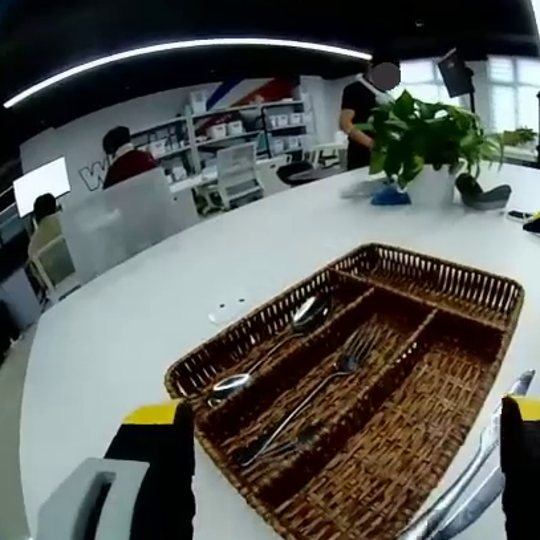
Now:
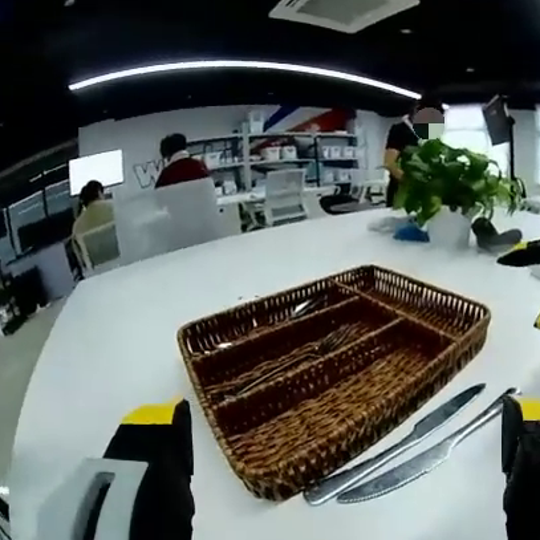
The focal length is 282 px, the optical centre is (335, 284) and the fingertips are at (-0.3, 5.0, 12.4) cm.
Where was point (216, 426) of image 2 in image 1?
[258, 504]
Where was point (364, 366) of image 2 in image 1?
[405, 376]
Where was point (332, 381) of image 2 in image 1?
[376, 404]
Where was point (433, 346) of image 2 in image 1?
[474, 339]
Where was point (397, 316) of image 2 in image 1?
[429, 309]
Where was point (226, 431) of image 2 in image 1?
[270, 505]
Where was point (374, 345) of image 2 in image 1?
[413, 349]
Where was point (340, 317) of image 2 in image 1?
[356, 317]
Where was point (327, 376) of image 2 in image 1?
[371, 401]
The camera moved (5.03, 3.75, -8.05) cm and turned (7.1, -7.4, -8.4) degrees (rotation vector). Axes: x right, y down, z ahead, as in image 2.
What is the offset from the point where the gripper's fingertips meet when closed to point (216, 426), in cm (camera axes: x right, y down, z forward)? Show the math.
Match in image 1: (258, 504)
Lens distortion: too large to triangulate
Depth ≈ 18.9 cm
Right of the camera ≈ -9.5 cm
Down from the camera ≈ 11.3 cm
From the fingertips = (right, down, depth) − fingertips = (-9.5, 11.3, 18.9) − (-0.3, 5.0, 12.4) = (-9.2, 6.3, 6.5) cm
Would the fingertips close on that exact spot? no
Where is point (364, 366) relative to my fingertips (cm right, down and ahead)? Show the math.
Match in image 1: (405, 376)
Lens distortion: small
With the camera's turn undone = (405, 376) rotated by (-7.1, 7.4, 8.4) degrees = (432, 434)
Shift in x = 432 − 364 = 68 px
Pixels from centre = 432 − 335 = 97 px
Depth = (focal length × move right − pixels from centre × move ahead) ÷ shift = (282 × 5.03 − 97 × (-8.05)) ÷ 68 = (1418.46 − (-780.85)) ÷ 68 = 2199.31 ÷ 68 = 32.3 cm
Right of the camera ≈ 3.4 cm
Down from the camera ≈ 9.8 cm
From the fingertips = (right, down, depth) − fingertips = (3.4, 9.8, 32.3) − (-0.3, 5.0, 12.4) = (3.7, 4.8, 19.9) cm
Would the fingertips close on that exact spot? no
